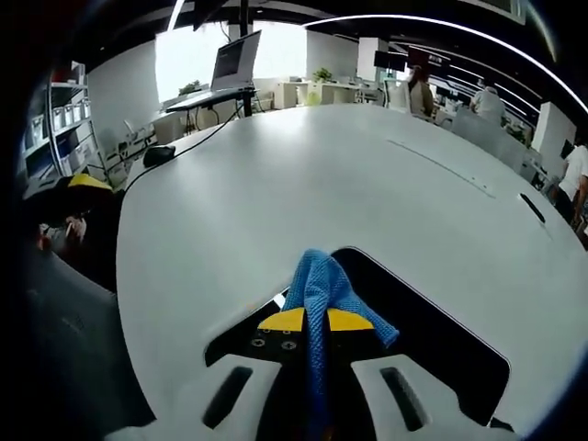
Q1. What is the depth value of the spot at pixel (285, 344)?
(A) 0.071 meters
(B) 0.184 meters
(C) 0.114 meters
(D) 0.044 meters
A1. A

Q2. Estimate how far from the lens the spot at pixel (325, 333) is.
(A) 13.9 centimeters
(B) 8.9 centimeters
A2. B

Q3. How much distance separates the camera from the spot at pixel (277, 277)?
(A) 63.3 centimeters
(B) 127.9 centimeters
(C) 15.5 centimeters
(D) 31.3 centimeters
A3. C

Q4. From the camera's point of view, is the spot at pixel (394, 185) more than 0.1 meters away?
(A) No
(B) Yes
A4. B

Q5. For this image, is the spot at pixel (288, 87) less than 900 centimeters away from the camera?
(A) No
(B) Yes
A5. B

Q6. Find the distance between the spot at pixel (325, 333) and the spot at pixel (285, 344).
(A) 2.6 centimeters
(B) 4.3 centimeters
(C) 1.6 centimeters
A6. A

